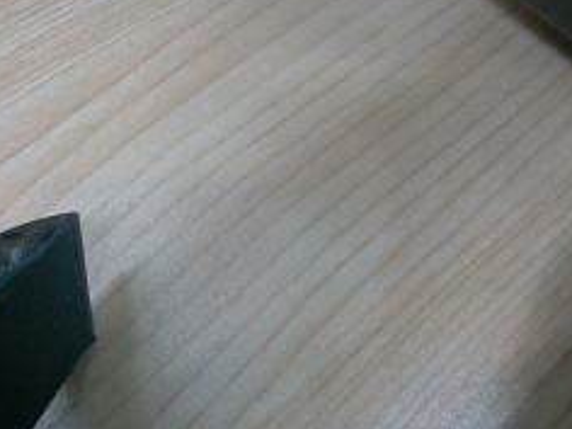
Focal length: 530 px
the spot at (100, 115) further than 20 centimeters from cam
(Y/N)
N.
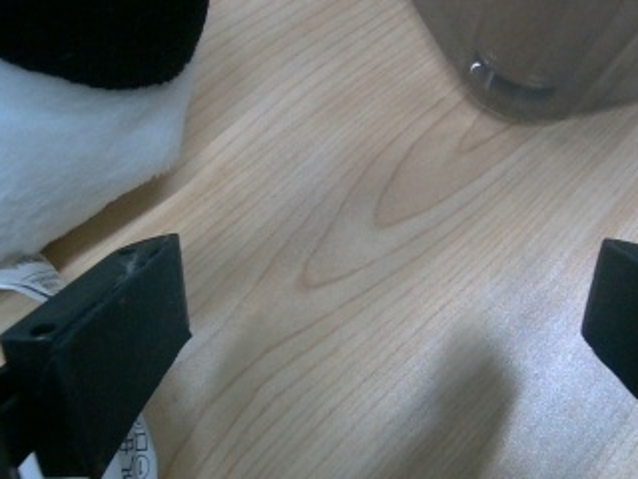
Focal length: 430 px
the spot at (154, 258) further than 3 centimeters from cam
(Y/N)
Y.
